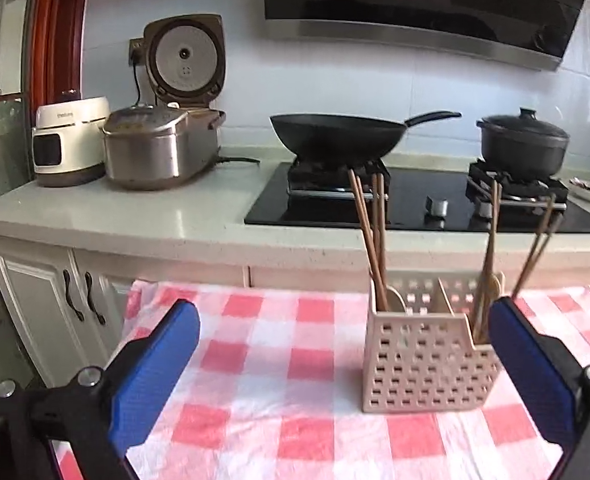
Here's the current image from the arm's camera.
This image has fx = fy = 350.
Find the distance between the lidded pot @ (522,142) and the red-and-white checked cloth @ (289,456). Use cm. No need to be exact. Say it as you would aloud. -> seventy-three centimetres
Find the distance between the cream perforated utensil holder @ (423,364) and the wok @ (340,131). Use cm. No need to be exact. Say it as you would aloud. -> forty-five centimetres
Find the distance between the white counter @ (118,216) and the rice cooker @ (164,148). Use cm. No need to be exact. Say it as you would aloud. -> nineteen centimetres
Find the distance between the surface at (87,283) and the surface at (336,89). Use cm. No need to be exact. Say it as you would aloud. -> eighty-four centimetres
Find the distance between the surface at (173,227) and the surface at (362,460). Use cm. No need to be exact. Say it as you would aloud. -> forty-six centimetres
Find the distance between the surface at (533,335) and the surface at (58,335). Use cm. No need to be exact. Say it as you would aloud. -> ninety-seven centimetres
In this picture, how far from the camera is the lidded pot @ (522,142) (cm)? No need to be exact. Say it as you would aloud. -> sixty-three centimetres
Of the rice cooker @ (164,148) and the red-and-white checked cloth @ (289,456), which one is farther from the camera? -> the rice cooker
